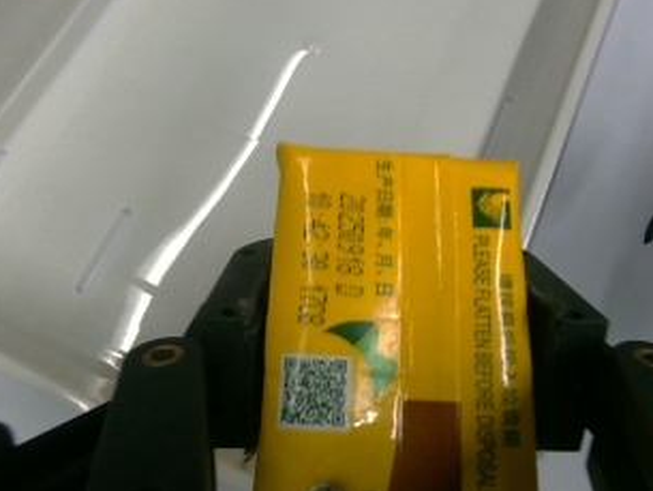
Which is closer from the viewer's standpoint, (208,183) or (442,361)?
(442,361)

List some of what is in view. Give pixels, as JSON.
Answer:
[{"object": "carton", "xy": [388, 256]}]

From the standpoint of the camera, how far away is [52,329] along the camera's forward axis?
17.2cm

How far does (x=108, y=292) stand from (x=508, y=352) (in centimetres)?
15.3

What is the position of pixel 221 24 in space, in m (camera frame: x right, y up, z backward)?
(-0.047, 0.098, -0.208)

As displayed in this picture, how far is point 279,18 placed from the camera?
210mm

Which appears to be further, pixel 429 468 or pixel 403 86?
pixel 403 86

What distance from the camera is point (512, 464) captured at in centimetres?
6.7

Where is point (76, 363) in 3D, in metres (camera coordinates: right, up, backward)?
(-0.090, -0.042, -0.168)

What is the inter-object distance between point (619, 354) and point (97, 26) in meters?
0.228

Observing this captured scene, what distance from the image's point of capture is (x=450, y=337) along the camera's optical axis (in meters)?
0.070

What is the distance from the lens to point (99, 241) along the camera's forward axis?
18.1cm

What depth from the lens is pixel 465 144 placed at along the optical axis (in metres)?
0.199

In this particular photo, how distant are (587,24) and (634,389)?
0.175 metres

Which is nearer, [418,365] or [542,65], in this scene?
[418,365]

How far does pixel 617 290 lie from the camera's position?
0.186 m

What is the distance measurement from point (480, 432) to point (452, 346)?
1.3 centimetres

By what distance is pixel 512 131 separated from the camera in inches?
7.57
